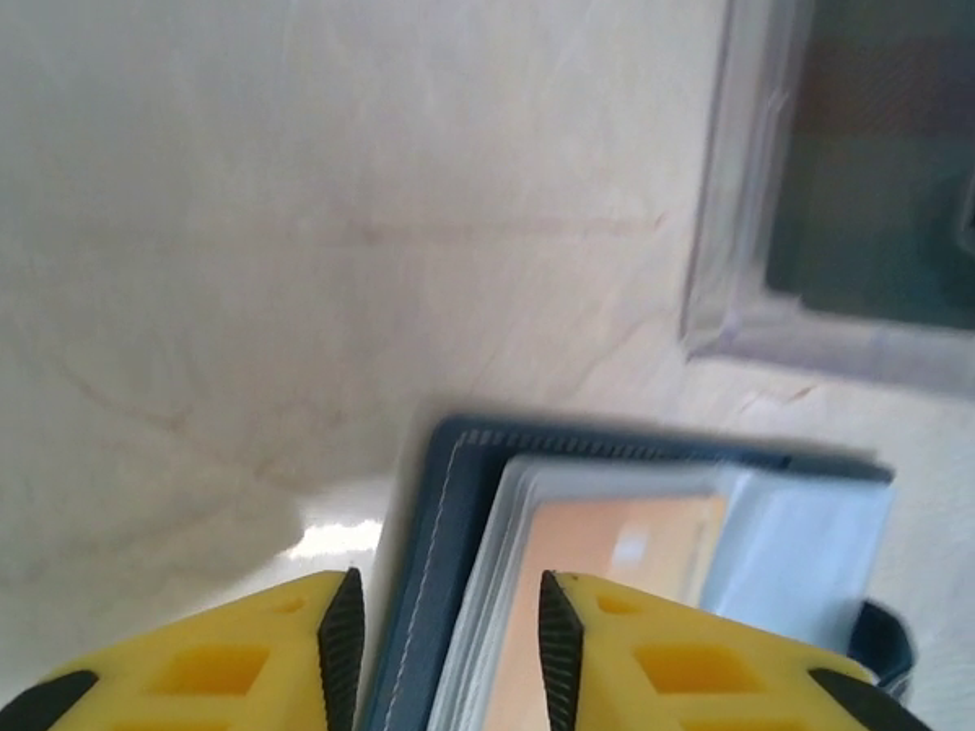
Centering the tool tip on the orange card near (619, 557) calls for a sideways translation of 33mm to the right.
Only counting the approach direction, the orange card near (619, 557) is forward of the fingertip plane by 28mm.
